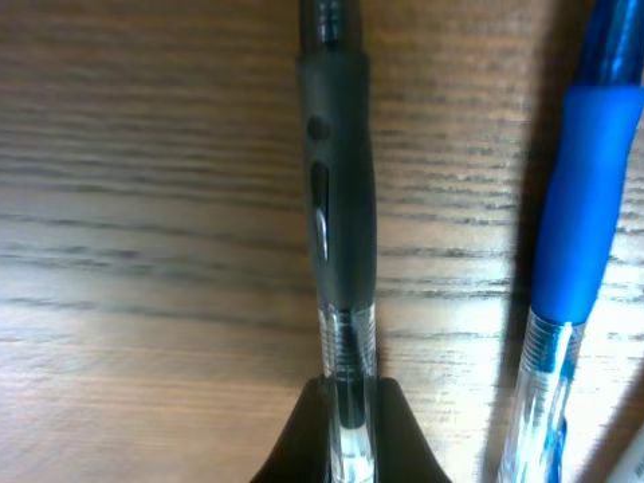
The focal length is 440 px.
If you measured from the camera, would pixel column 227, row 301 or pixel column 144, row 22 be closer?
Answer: pixel column 144, row 22
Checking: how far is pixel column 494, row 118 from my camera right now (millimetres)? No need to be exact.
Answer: 72 millimetres
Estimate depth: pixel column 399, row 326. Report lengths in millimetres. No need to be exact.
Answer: 93 millimetres
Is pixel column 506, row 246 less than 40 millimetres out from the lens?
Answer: no
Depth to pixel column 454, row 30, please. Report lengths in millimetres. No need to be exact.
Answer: 67 millimetres
